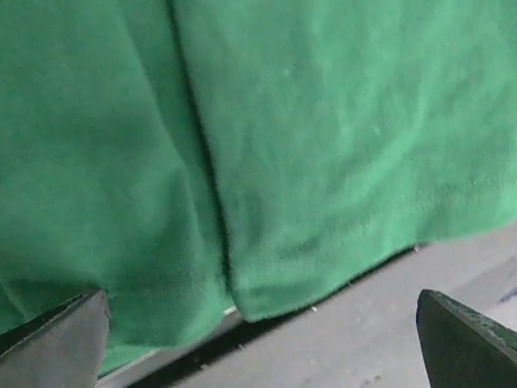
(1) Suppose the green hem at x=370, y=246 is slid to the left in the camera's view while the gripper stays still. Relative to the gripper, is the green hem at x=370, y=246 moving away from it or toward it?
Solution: toward it
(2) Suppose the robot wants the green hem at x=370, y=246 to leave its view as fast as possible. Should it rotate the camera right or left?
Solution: left
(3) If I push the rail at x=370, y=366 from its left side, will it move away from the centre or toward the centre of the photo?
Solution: away from the centre
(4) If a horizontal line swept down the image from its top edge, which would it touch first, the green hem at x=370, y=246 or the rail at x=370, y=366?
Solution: the green hem
